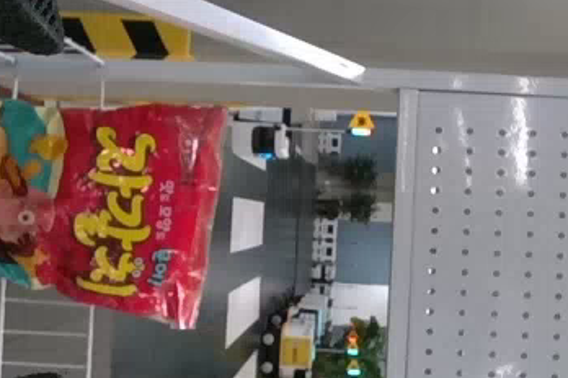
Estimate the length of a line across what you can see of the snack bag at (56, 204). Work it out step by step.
True size ≈ 12.9 cm
Edge pixels: (49, 286), (66, 109)
Size in the image = √((66 − 49)² + (286 − 109)²) = 178 px
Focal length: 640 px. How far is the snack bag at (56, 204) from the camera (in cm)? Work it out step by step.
Depth = focal length × true size / size in the image = 640 × 12.9 / 178 = 46.4 cm
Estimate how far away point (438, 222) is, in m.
0.510
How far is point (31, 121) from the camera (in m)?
0.455
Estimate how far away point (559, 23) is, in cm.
148.9
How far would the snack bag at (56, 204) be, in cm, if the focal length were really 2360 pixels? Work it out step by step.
Depth = focal length × true size / size in the image = 2360 × 12.9 / 178 = 171.0 cm
